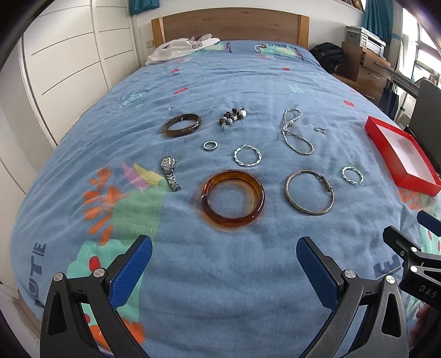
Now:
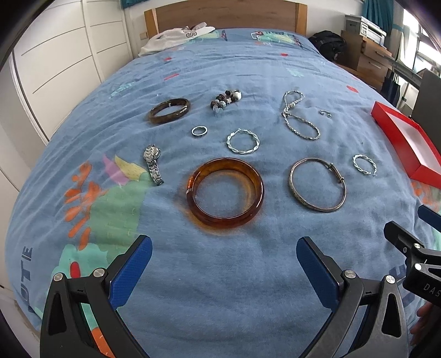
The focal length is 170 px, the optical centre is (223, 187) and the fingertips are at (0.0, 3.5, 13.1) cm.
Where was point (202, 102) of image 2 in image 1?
[211, 118]
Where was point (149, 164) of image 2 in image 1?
[167, 173]
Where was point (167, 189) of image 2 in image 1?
[184, 194]
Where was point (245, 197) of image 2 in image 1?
[249, 201]
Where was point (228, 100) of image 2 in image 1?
[234, 118]
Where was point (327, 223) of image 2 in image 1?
[316, 223]
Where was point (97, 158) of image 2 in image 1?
[117, 165]
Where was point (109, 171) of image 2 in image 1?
[128, 177]
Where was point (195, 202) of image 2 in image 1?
[209, 205]
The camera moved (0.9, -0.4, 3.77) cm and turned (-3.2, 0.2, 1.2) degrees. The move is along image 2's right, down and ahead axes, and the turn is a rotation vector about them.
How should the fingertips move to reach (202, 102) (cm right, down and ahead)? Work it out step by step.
Same point in image 1: (211, 118)
Lens distortion: small
Corrected for the turn = (211, 118) rotated by (3.2, -0.2, -1.2) degrees = (209, 107)
Disparity in x = 209 - 202 = 7 px, too small to triangulate
Depth by eye ≈ 25.9 cm
Right of the camera ≈ -3.6 cm
Down from the camera ≈ -14.5 cm
From the fingertips = (right, down, depth) - fingertips = (-3.6, -14.5, 25.9) - (0.0, 3.5, 13.1) = (-3.6, -18.0, 12.8) cm
Would closing now pinch that exact spot? no
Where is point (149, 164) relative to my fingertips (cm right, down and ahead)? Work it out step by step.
Same point in image 1: (167, 173)
Lens distortion: too large to triangulate
Depth by eye ≈ 19.1 cm
Right of the camera ≈ -9.0 cm
Down from the camera ≈ -2.8 cm
From the fingertips = (right, down, depth) - fingertips = (-9.0, -2.8, 19.1) - (0.0, 3.5, 13.1) = (-9.0, -6.3, 6.0) cm
Would closing now pinch that exact spot? no
